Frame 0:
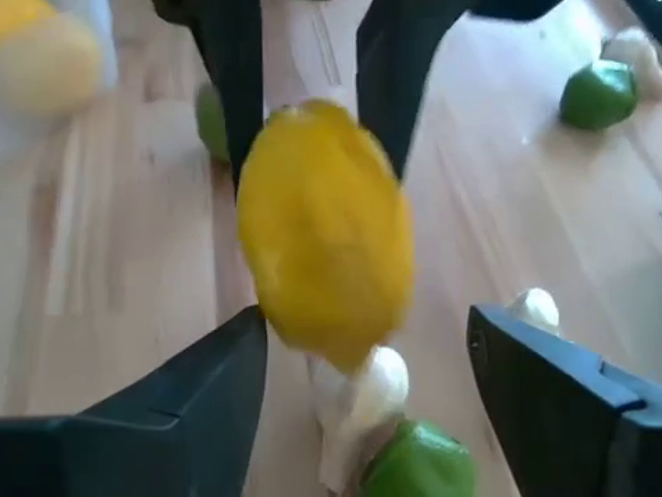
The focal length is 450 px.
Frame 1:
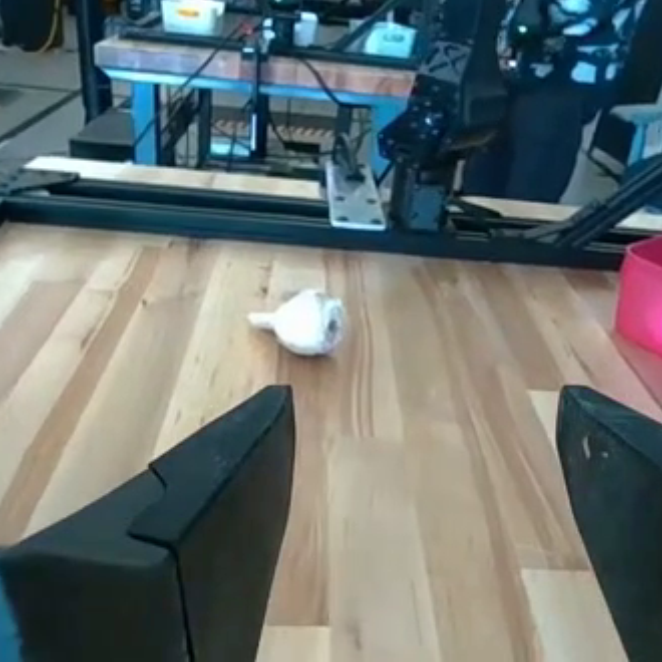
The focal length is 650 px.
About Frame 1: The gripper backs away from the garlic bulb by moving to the right.
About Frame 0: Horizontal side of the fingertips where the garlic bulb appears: right
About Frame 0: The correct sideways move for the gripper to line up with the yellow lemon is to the left.
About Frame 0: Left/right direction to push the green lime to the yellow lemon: left.
